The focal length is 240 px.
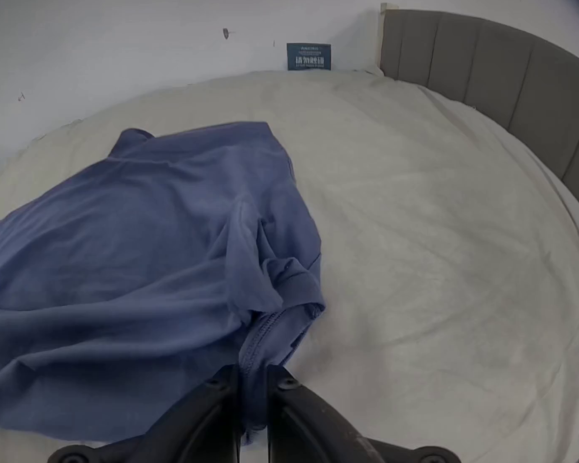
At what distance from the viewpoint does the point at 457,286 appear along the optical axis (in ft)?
0.502

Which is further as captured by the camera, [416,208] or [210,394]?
[416,208]

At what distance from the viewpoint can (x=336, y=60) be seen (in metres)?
0.831

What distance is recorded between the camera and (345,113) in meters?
0.361

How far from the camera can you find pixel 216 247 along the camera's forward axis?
0.156m

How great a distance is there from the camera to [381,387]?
10.9 centimetres

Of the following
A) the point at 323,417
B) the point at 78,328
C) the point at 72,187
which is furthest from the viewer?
the point at 72,187

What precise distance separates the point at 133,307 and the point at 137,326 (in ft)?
0.040

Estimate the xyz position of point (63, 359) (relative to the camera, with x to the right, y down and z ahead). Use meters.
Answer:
(-0.153, 0.083, 0.094)

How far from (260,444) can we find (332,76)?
0.831 m

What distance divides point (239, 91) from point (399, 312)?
1.825ft

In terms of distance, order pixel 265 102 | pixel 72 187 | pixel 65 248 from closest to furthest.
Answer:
1. pixel 65 248
2. pixel 72 187
3. pixel 265 102

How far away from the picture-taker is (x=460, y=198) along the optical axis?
0.220 meters

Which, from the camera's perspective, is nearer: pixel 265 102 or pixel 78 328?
pixel 78 328

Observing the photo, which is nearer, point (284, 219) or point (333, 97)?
point (284, 219)

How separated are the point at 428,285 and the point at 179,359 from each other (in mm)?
176

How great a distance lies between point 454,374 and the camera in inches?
4.35

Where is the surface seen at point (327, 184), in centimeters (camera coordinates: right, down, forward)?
(3.6, -4.5, 22.3)

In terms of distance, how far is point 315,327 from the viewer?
134 mm

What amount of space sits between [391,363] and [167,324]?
13.7 centimetres

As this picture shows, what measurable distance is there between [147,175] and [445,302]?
297 millimetres

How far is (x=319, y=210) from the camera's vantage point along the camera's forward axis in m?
0.200

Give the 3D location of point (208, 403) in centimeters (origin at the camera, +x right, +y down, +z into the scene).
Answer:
(-2.7, 5.8, 6.3)
